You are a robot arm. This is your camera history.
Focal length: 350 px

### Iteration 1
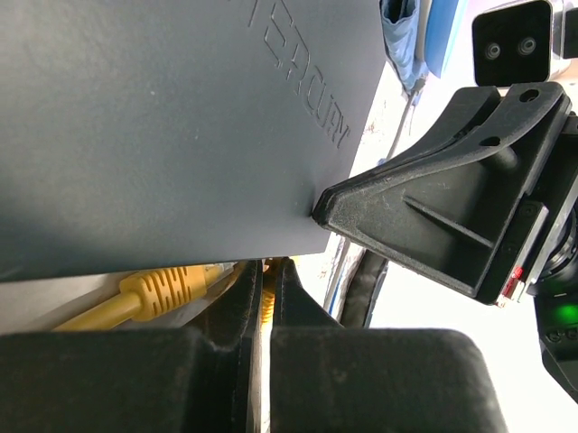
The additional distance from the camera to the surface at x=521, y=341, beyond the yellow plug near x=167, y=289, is 54.9 cm.

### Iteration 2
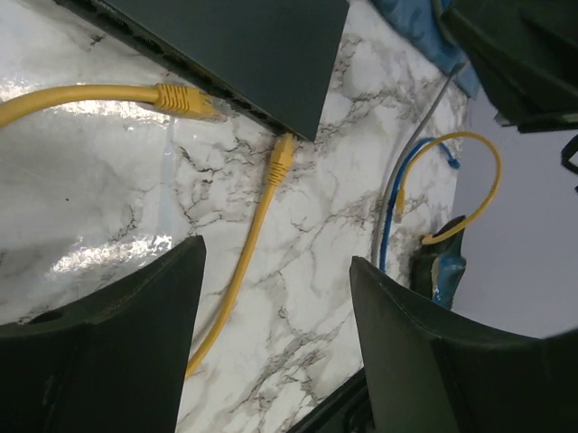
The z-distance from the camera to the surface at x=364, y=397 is 44.7 cm.
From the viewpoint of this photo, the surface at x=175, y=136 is 18.2 cm away.

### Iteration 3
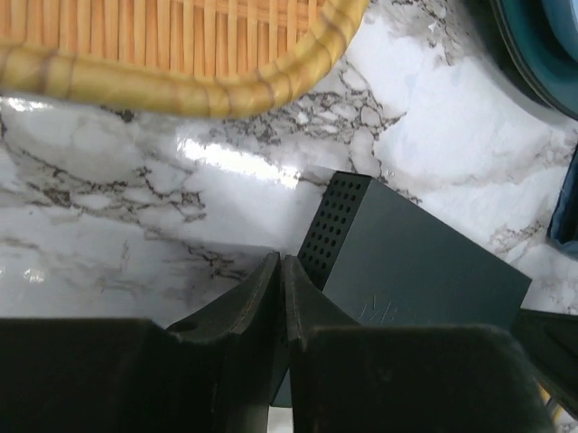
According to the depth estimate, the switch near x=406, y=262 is 16.2 cm from the camera.
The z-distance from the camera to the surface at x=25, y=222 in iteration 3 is 10.7 cm.
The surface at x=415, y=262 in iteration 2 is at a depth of 50.9 cm.
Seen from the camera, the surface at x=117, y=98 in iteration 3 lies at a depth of 9.1 cm.
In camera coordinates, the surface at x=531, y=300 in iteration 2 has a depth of 62.6 cm.
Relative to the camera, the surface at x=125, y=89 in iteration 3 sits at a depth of 9.1 cm.
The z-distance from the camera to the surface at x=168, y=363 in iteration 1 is 3.1 cm.
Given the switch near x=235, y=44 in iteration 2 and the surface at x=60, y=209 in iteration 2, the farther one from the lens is the switch near x=235, y=44 in iteration 2.
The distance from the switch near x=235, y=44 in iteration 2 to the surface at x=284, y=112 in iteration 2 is 4.9 cm.
